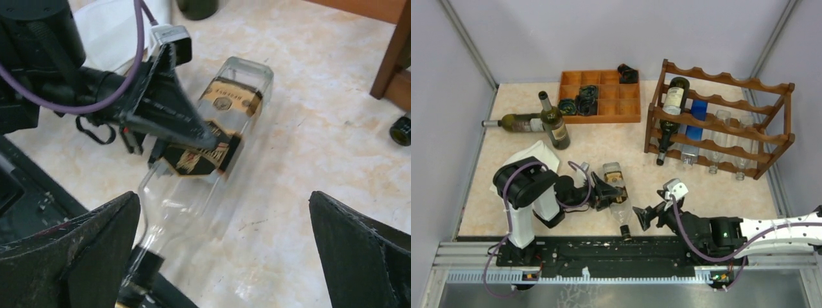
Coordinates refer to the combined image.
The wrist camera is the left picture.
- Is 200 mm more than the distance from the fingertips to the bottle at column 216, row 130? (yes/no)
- Yes.
